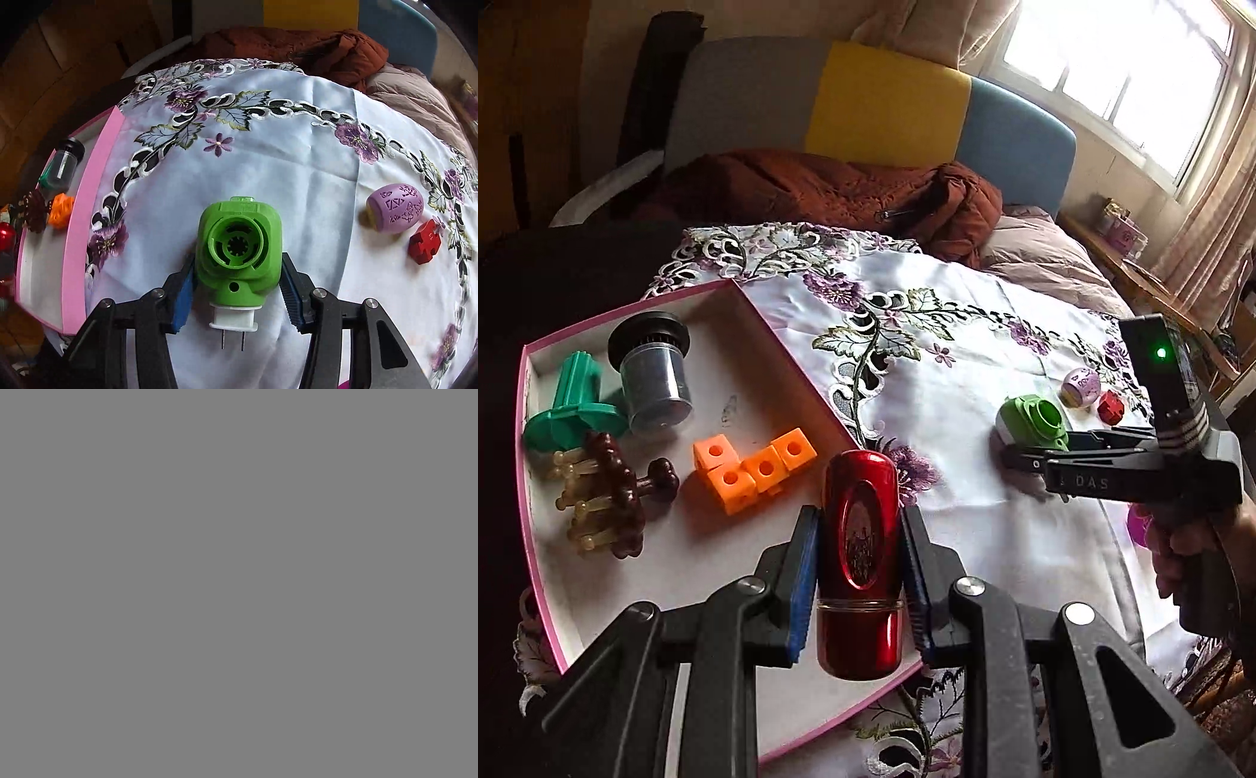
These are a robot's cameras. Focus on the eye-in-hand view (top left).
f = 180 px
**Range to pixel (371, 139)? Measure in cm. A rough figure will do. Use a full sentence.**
Measured from the camera, pixel (371, 139) is 16 centimeters away.

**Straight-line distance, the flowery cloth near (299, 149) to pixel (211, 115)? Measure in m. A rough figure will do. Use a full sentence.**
A straight line from the flowery cloth near (299, 149) to pixel (211, 115) would be 0.11 meters long.

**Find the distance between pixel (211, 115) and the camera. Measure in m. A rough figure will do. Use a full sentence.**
From the lens, pixel (211, 115) is about 0.19 meters away.

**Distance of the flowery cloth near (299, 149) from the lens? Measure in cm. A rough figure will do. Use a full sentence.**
Measured from the camera, the flowery cloth near (299, 149) is 16 centimeters away.

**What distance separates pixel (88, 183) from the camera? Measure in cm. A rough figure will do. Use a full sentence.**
In camera coordinates, pixel (88, 183) has a depth of 15 centimeters.

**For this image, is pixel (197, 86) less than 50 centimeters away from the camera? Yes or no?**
Yes.

